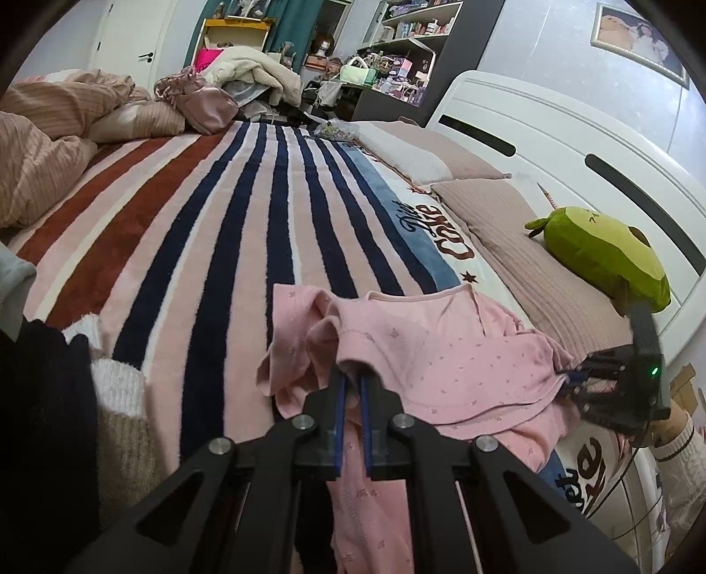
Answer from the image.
[INFO] small pink garment position in the image: x=441, y=357
[INFO] can see the ribbed beige pillow: Yes.
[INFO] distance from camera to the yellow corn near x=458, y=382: No yellow corn visible.
[INFO] the spot at x=410, y=111–the spot at x=129, y=376 distance: 1.553 metres.
[INFO] the spot at x=459, y=245 ↔ the spot at x=414, y=402 distance: 0.415 metres.
[INFO] can see the striped blanket: Yes.
